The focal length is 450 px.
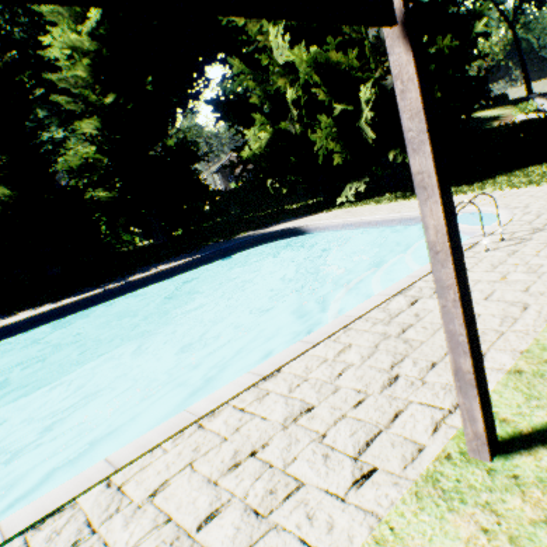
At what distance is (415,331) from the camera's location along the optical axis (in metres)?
5.29

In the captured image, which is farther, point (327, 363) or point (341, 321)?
point (341, 321)

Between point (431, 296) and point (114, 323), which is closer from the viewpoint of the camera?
point (431, 296)

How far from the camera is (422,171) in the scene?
8.67 ft

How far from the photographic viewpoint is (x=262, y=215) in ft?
84.7

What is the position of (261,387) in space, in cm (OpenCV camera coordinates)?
(-10, 122, 504)

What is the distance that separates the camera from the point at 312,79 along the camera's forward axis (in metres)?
18.6

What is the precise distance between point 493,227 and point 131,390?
9.81 metres

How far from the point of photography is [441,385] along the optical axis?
4059mm

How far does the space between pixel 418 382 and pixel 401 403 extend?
360 millimetres

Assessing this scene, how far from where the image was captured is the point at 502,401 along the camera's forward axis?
3.57m

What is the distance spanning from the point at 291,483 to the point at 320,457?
31 centimetres

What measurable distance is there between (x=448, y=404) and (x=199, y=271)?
13.0m

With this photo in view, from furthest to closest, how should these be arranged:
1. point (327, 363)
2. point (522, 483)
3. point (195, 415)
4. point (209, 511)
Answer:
point (327, 363), point (195, 415), point (209, 511), point (522, 483)

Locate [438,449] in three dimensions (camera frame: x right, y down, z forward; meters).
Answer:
(1.22, 1.28, 3.28)

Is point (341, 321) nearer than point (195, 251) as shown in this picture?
Yes

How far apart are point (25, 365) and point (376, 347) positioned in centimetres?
1108

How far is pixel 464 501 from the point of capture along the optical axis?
2786 millimetres

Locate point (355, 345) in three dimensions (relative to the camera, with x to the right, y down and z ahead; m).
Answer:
(1.01, 0.85, 5.39)

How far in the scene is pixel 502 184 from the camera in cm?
1457

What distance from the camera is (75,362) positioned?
13743 millimetres

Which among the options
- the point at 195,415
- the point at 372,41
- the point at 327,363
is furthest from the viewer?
the point at 372,41

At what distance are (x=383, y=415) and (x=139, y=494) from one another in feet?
6.76
